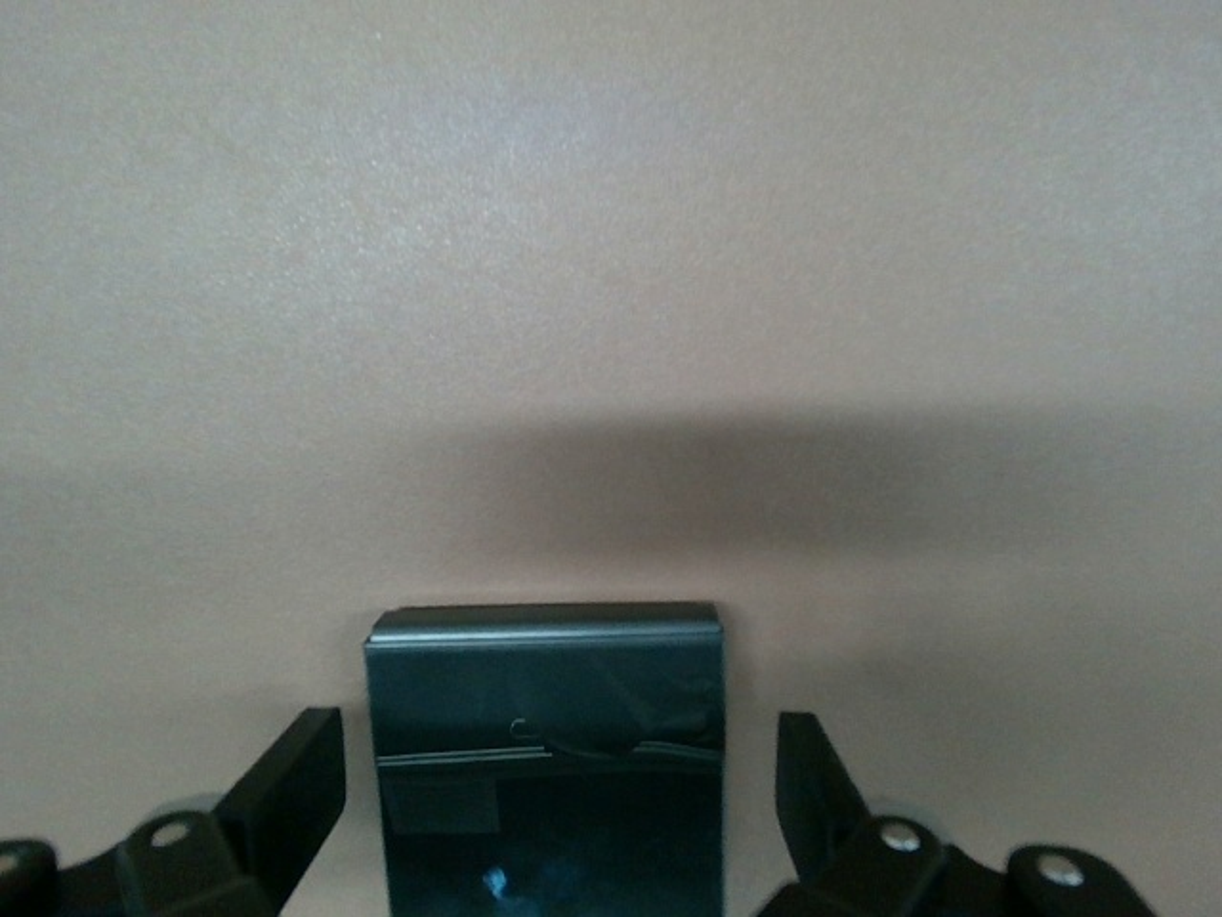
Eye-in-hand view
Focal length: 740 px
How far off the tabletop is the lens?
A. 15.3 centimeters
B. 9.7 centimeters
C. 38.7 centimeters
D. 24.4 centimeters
A.
